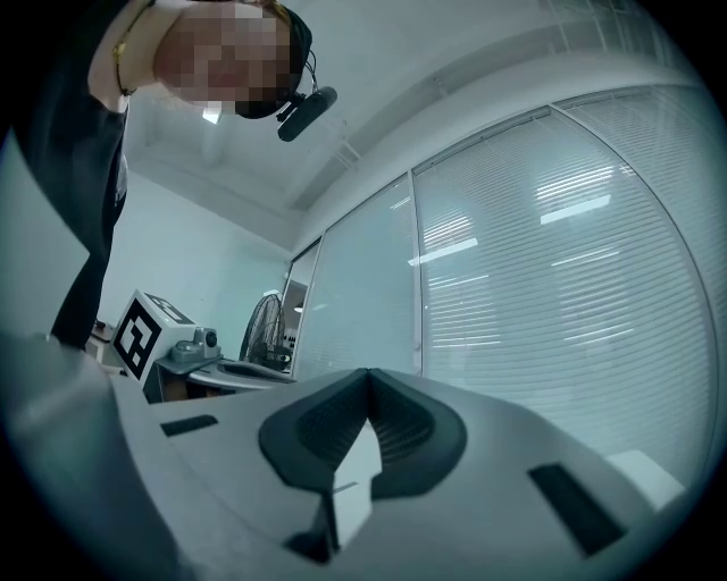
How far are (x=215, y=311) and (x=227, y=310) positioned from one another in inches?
5.35

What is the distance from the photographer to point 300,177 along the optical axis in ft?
6.771

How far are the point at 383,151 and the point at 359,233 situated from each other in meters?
1.039

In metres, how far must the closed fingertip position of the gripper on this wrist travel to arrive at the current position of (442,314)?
0.575

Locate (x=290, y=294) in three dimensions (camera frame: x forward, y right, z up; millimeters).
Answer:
(1966, -917, -111)

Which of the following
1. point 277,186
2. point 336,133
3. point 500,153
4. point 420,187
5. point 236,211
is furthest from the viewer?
point 277,186

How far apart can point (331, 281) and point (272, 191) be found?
2.196 metres

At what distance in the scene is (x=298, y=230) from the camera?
2.466m

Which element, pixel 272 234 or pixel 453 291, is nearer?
pixel 453 291

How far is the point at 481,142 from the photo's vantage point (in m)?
0.712

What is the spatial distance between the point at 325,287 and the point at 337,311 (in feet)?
0.931

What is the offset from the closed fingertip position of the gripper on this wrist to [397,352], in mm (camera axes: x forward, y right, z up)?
(569, 134, -225)

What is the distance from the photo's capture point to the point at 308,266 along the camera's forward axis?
1842 mm

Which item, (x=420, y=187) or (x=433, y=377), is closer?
(x=433, y=377)

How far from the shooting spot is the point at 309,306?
1.341 metres

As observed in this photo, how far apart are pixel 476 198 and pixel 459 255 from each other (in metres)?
0.305

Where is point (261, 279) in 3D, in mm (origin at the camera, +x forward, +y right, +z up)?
(1902, -1272, 68)

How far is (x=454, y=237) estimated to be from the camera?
673 millimetres

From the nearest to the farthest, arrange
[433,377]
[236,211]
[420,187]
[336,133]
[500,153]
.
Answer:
[433,377] → [500,153] → [420,187] → [336,133] → [236,211]

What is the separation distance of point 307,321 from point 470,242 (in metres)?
1.197

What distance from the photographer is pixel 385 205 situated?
1116 mm

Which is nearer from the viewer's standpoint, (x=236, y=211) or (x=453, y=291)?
(x=453, y=291)

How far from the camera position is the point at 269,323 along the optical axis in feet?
2.928

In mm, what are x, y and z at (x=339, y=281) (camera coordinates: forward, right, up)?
(1164, -187, 23)

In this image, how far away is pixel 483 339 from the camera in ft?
1.534

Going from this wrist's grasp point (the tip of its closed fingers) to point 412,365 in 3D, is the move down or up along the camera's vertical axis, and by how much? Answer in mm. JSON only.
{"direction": "down", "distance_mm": 255}

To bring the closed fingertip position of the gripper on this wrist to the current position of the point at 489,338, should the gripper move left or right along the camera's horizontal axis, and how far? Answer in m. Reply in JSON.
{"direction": "right", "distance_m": 0.389}
